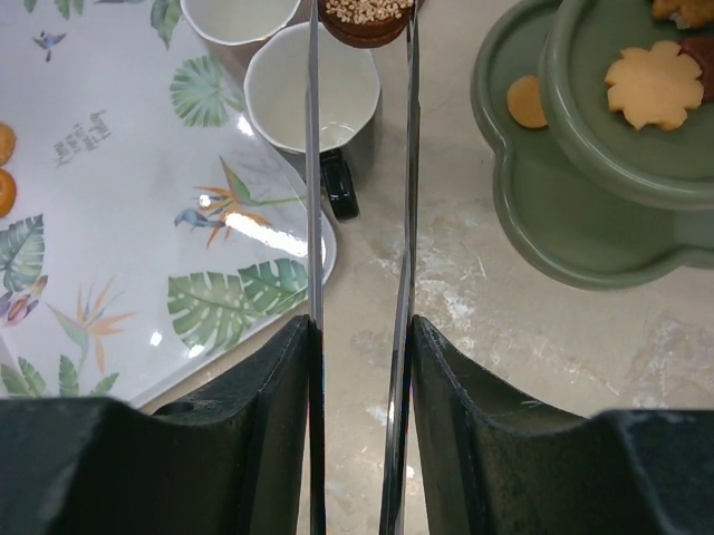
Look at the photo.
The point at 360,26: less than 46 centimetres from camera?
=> yes
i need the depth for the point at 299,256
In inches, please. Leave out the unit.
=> 14.2
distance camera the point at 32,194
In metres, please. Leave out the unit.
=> 0.385
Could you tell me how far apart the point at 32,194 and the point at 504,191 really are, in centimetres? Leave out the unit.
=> 40.6
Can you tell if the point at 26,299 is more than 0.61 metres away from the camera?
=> no
